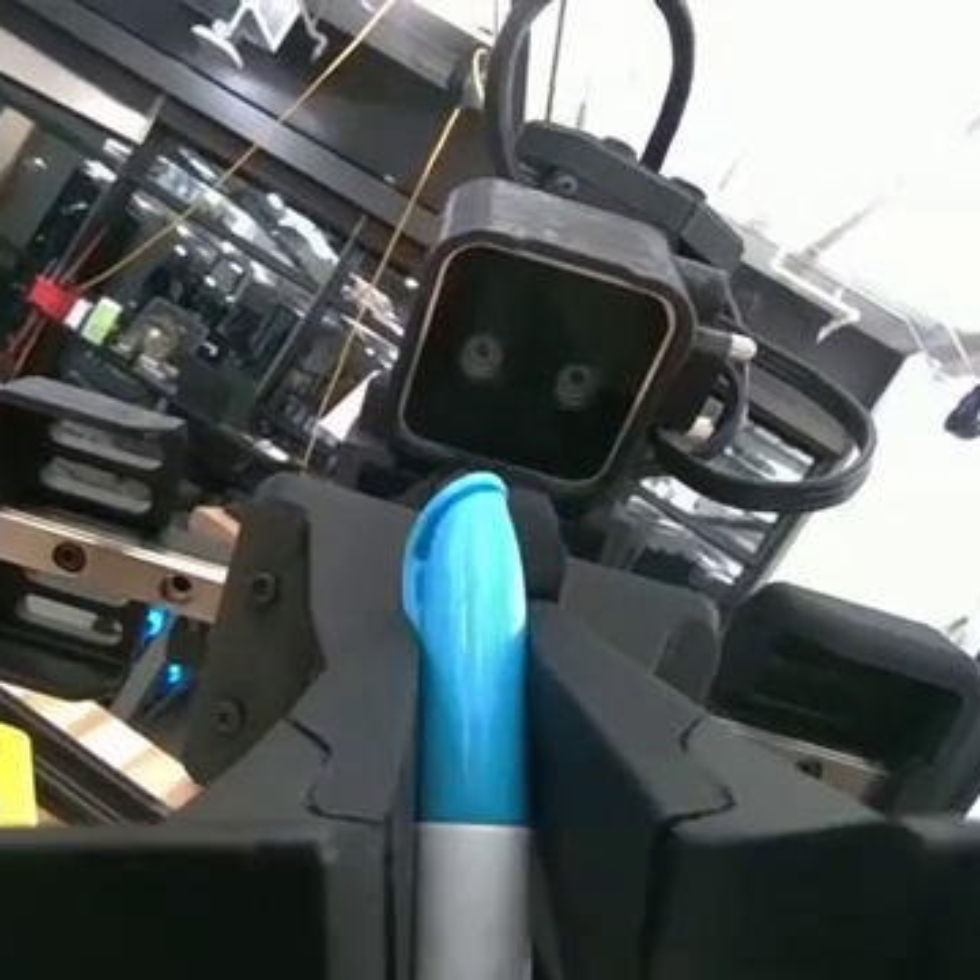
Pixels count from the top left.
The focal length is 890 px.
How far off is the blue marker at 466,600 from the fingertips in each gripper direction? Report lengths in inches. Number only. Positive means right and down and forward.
-0.1, -0.5, -0.4
